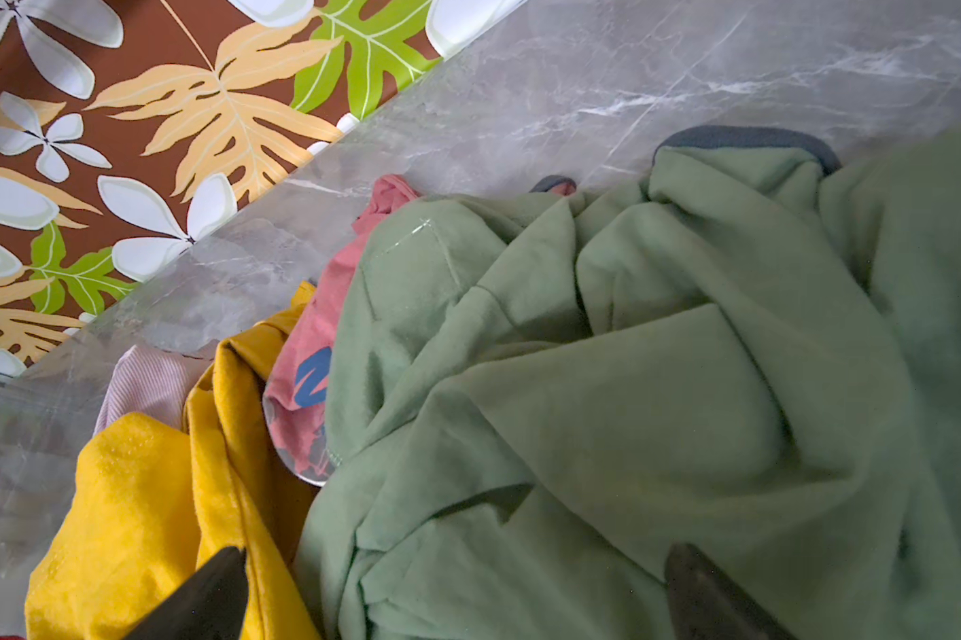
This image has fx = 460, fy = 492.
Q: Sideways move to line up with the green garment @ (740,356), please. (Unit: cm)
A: right: 8.3
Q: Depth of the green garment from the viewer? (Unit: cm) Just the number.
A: 13.0
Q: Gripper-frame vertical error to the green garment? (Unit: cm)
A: up: 1.8
